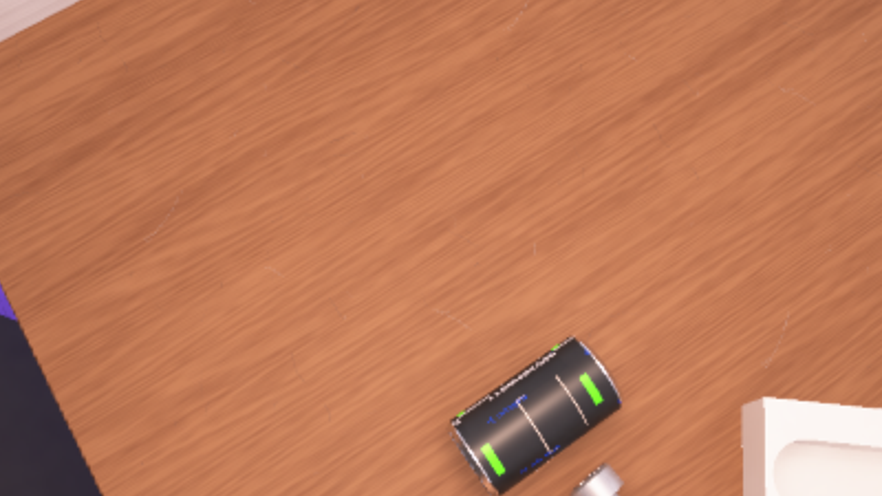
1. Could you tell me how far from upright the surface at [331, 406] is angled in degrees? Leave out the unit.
90
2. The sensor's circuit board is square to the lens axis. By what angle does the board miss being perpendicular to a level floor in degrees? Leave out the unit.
74
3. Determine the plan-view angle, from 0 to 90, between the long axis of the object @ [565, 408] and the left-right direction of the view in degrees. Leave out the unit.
34
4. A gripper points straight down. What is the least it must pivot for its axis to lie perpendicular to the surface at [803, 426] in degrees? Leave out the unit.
1
